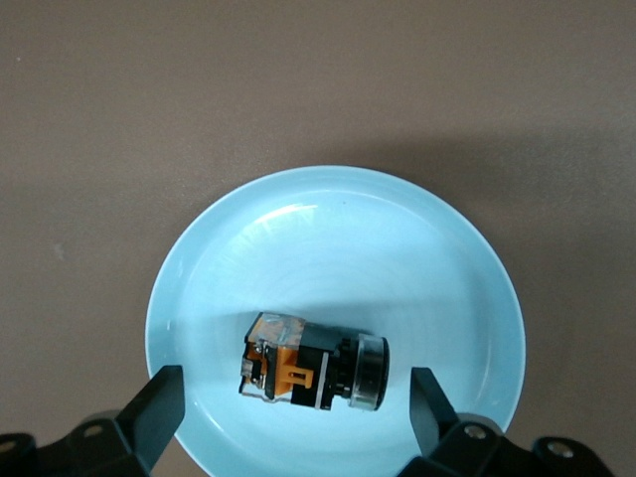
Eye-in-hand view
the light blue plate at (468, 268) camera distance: 18.3 centimetres
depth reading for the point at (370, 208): 18.3 centimetres
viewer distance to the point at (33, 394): 22.5 centimetres
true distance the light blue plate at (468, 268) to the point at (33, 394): 25.5 centimetres
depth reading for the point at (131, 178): 20.1 centimetres
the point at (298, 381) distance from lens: 17.2 centimetres
